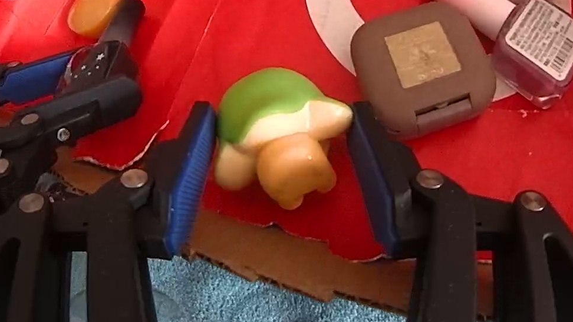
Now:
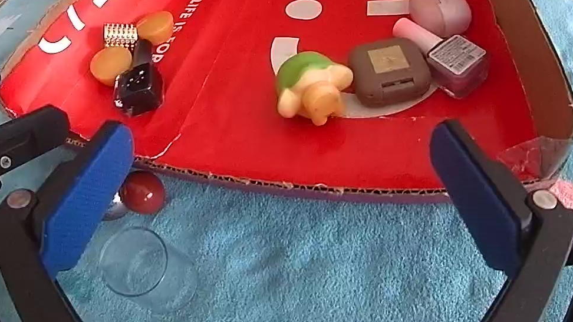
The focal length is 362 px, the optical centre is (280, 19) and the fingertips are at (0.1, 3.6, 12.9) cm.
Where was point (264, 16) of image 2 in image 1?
out of view
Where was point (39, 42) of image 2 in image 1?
out of view
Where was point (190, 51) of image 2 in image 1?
out of view
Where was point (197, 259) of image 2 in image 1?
[194, 316]
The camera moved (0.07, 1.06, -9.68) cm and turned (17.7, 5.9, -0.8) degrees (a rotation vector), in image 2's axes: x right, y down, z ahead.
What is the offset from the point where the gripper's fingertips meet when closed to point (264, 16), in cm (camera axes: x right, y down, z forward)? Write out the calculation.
In image 1: out of view, so can't triangulate
Depth by eye ≈ 31.8 cm
Right of the camera = (x - centre x) * depth / focal length = (264 - 280) * 31.8 / 362 = -1.4 cm
Down from the camera = (y - centre y) * depth / focal length = (16 - 19) * 31.8 / 362 = -0.3 cm
From the fingertips = (right, down, depth) - fingertips = (-1.4, -0.3, 31.8) - (0.1, 3.6, 12.9) = (-1.5, -3.9, 18.9) cm
Between the fingers? no
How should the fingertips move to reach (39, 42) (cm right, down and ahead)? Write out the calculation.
In image 1: out of view, so can't triangulate
Depth by eye ≈ 25.4 cm
Right of the camera ≈ -20.2 cm
Down from the camera ≈ 1.9 cm
From the fingertips = (right, down, depth) - fingertips = (-20.2, 1.9, 25.4) - (0.1, 3.6, 12.9) = (-20.3, -1.7, 12.5) cm
Between the fingers? no
